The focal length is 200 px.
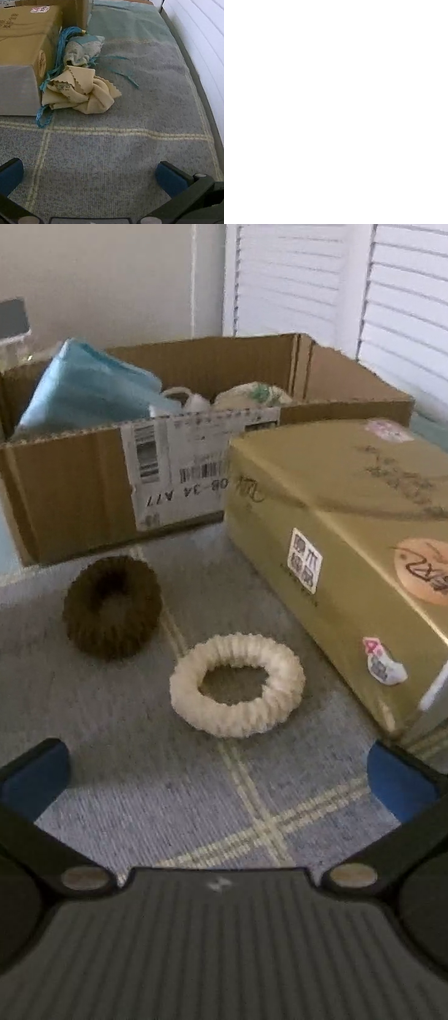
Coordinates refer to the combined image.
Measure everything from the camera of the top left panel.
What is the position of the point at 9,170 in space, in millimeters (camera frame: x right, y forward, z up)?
(-58, 105, -34)

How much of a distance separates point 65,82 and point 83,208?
10.2 cm

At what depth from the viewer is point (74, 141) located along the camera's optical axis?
166 mm

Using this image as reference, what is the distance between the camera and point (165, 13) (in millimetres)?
434

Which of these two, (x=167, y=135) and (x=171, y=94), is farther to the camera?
(x=171, y=94)

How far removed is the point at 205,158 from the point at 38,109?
15.2 cm

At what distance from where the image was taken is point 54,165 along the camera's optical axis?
0.150 m

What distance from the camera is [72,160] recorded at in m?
0.154

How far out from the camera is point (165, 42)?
0.938 feet

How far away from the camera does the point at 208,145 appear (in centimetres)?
17.6

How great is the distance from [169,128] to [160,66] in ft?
0.283

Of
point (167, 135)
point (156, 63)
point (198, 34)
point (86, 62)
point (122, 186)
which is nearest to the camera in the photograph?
point (122, 186)

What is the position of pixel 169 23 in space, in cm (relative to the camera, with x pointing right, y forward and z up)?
(12.3, 39.2, 18.2)

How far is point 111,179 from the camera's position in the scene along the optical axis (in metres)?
0.147

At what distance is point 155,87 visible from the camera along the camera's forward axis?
8.44 inches

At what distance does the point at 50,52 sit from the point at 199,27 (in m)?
0.208

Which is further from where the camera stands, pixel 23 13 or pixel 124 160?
pixel 23 13
